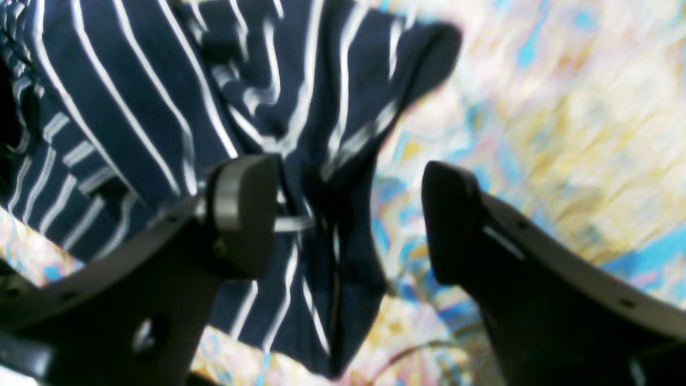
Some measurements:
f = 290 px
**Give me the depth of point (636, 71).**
0.143m

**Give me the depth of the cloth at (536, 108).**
0.151m

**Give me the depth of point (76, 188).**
0.203m

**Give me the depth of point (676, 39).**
0.139m

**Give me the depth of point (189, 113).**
0.183m

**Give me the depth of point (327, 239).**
0.174m

